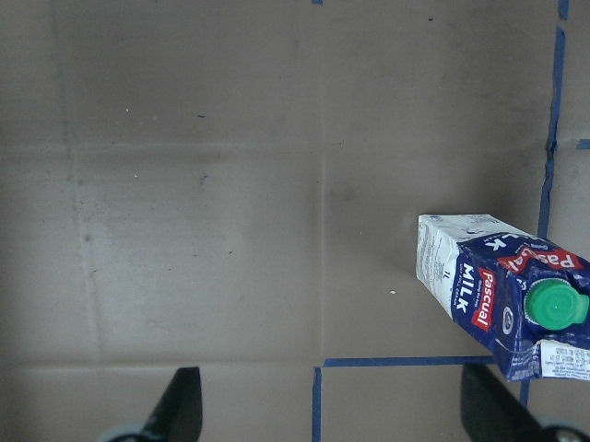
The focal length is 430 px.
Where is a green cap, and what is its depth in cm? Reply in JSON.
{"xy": [554, 304], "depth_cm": 26.3}
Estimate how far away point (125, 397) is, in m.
0.481
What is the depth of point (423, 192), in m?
0.439
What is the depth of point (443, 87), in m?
0.419
